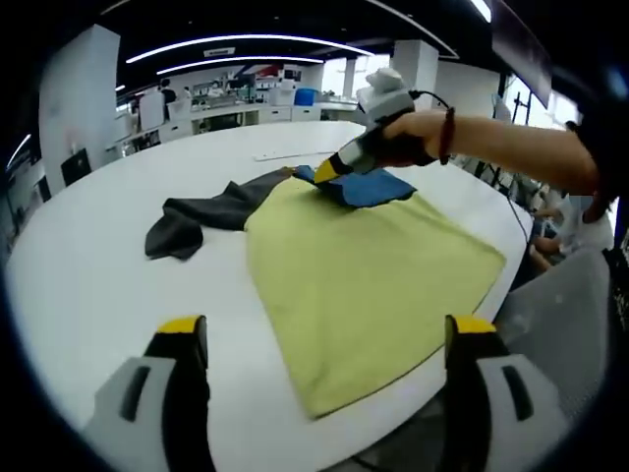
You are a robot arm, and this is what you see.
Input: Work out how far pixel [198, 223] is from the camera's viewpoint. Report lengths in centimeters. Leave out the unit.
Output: 25.0
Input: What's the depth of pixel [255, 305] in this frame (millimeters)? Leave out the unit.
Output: 191
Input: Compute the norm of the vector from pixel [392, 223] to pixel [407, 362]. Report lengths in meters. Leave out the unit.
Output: 0.219
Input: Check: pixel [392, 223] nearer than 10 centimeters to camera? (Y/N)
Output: N
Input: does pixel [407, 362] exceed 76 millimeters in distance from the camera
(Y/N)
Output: Y
